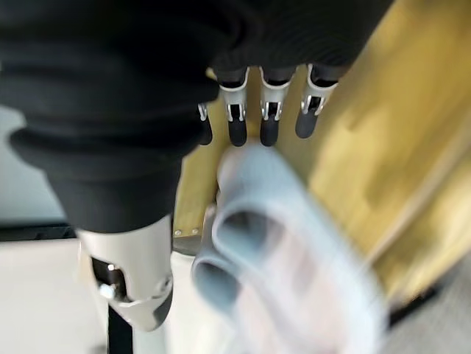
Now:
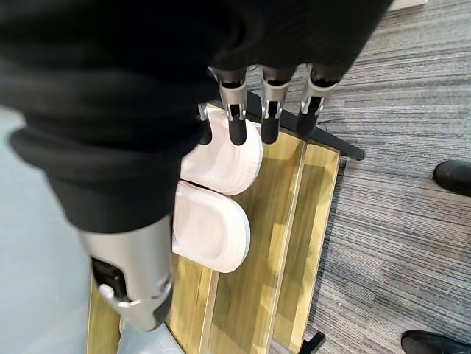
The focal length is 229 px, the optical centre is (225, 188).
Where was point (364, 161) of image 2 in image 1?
out of view
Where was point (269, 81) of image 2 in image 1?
on the gripper
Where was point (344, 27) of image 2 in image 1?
on the gripper
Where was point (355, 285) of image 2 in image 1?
out of view
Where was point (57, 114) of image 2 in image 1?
on the gripper
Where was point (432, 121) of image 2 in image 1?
out of view
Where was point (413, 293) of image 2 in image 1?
out of view
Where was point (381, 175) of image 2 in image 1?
out of view
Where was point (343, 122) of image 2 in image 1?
out of view
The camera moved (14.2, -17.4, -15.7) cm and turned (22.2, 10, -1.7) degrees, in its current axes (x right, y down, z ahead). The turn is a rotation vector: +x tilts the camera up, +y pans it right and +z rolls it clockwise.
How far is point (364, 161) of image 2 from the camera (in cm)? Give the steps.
Match in image 1: out of view, so can't triangulate
Depth by eye: about 56.3 cm
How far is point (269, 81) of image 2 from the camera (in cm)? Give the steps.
Match in image 1: it moves with the camera, so can't triangulate
Depth by eye: about 12.6 cm
